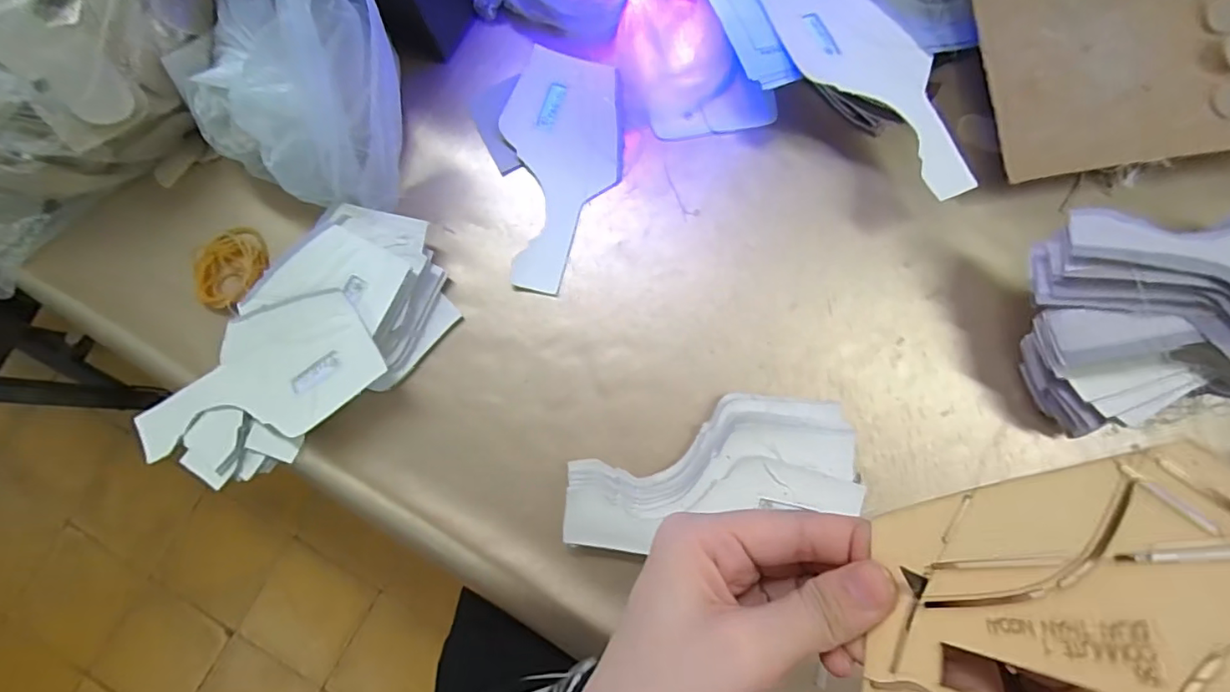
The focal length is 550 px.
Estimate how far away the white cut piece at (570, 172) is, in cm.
37.4
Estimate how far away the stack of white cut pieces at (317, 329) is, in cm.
34.4
